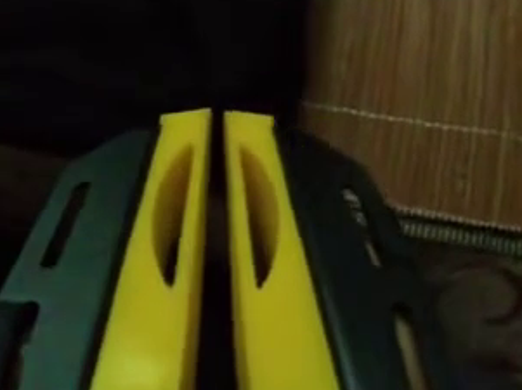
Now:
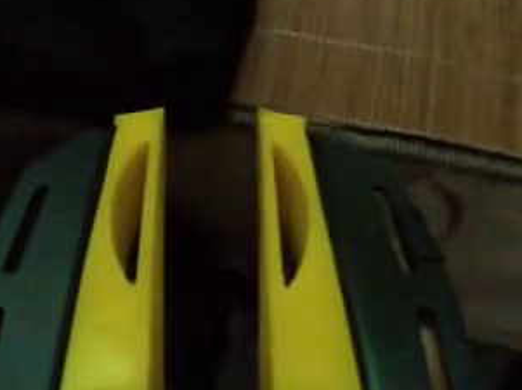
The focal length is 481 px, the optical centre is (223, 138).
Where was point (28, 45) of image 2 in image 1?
[82, 128]
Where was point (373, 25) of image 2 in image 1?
[438, 96]
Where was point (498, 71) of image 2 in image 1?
out of view
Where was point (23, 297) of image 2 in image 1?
on the gripper
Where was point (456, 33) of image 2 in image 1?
out of view
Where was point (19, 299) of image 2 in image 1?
on the gripper
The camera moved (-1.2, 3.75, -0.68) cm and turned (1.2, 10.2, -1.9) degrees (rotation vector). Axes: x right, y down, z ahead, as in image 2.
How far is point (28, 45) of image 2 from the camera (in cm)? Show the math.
In image 1: (82, 128)
Lens distortion: too large to triangulate
Depth by eye ≈ 19.8 cm
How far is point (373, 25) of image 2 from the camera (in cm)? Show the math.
In image 1: (438, 96)
Lens distortion: too large to triangulate
Depth by eye ≈ 19.3 cm
